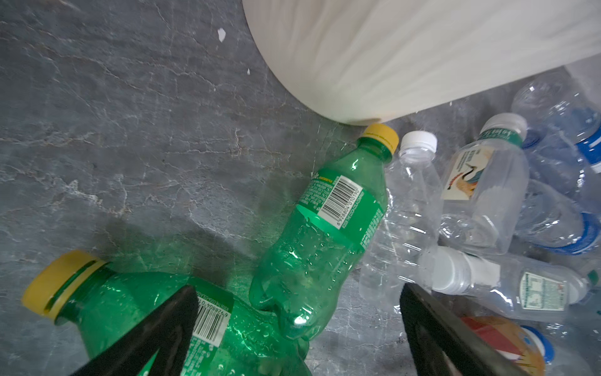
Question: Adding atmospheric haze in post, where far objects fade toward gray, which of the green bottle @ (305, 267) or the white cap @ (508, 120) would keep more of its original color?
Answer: the green bottle

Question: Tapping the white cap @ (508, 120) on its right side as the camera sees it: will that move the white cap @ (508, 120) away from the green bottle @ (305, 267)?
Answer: no

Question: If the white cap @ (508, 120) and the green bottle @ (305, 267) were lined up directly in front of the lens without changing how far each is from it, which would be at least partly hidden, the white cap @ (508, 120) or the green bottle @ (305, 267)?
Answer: the white cap

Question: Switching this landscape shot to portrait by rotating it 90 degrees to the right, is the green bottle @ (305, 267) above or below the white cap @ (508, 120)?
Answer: above

